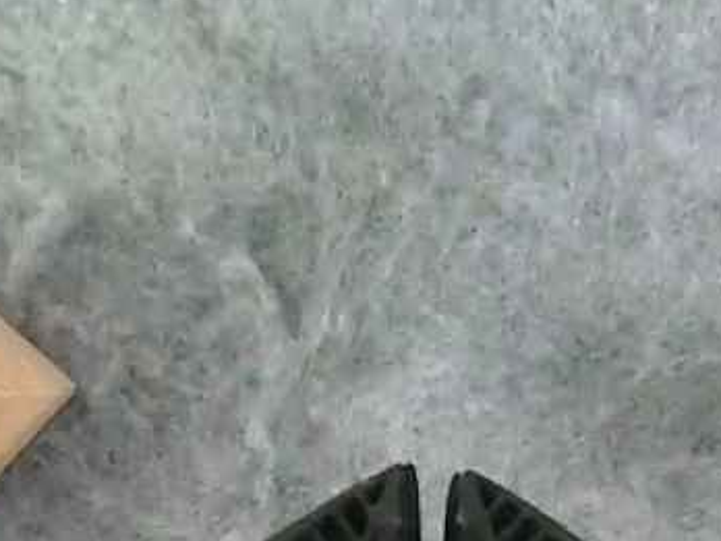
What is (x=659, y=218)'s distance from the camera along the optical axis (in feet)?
0.55

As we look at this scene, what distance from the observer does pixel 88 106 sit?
0.17 metres

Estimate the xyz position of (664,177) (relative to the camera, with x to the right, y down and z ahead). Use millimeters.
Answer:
(55, -17, 168)

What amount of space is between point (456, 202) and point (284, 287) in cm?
3.4

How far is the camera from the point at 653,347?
0.546 feet

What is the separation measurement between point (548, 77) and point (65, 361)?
99 millimetres

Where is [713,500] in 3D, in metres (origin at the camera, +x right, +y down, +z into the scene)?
(0.065, 0.043, 0.165)

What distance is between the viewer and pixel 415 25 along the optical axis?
17.0 centimetres

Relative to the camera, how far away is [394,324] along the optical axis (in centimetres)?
16.9

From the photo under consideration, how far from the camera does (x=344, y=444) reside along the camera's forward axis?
169 mm

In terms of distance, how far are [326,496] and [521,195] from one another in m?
0.07

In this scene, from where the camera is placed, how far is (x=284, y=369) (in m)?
0.17

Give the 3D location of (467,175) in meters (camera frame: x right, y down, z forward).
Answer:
(0.019, -0.017, 0.169)

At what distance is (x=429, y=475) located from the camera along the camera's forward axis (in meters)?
0.17

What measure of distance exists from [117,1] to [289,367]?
0.07 m

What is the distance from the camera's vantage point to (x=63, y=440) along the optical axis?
0.17 meters

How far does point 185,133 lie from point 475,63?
52 millimetres

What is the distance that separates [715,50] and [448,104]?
50 millimetres
